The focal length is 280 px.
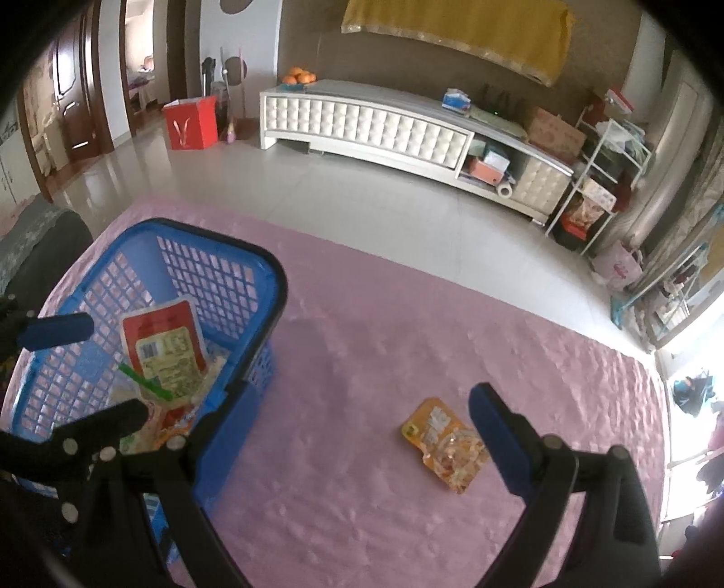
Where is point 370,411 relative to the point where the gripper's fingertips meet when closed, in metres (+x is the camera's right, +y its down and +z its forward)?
(0.005, 0.060, 0.115)

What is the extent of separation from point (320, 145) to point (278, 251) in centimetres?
125.4

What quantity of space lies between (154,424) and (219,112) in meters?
1.973

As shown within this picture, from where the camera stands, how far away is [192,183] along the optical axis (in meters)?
1.152

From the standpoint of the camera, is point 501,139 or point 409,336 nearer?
point 409,336

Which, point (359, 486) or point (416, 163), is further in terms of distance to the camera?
point (416, 163)

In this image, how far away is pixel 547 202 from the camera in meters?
1.183

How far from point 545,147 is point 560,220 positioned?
0.416 metres

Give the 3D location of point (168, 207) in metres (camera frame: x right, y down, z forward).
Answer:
(-0.337, -0.171, 0.369)

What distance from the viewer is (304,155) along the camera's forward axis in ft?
4.449

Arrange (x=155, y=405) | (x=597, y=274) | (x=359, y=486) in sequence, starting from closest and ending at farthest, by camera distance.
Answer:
(x=155, y=405)
(x=359, y=486)
(x=597, y=274)

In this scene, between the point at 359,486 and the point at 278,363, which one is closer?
the point at 359,486

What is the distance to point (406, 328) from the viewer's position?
30.1 cm

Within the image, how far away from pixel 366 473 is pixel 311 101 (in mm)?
1502

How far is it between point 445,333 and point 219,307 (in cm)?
23.8

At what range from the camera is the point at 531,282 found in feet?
3.474

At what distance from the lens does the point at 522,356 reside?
0.302 metres

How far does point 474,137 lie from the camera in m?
1.092

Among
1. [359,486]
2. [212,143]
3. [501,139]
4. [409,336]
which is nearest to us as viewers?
[359,486]

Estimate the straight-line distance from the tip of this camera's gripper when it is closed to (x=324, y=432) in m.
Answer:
0.128

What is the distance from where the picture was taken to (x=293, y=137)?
129.3cm

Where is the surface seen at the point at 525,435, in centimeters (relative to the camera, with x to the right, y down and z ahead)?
(5.0, 4.0, 6.9)

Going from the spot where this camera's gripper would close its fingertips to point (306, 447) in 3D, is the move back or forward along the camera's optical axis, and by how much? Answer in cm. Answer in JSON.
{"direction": "forward", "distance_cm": 8.7}

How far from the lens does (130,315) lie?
0.190 meters

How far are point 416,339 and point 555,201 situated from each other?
1.442m

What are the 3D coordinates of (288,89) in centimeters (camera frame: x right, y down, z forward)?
(-39.1, -114.1, 108.5)

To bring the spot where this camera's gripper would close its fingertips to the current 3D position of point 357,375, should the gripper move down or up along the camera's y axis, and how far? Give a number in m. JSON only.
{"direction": "down", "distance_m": 0.030}
